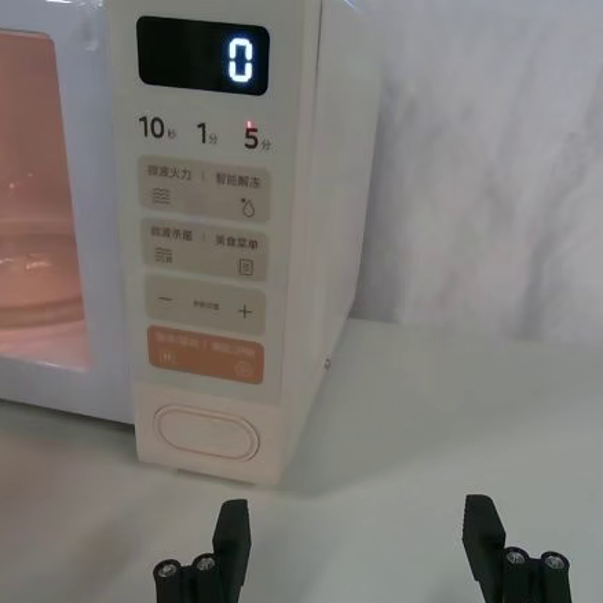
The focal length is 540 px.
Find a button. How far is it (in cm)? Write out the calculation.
Location: (209, 437)
Edges: (153, 423), (259, 441)
Size in the image = √((259 − 153)² + (441 − 423)²) = 108 px
Real size ≈ 5.7 cm
Distance = focal length × real size / size in the image = 540 × 5.7 / 108 = 28.5 cm
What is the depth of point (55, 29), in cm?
20.9
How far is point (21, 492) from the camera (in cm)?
28.4
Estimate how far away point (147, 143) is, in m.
0.221
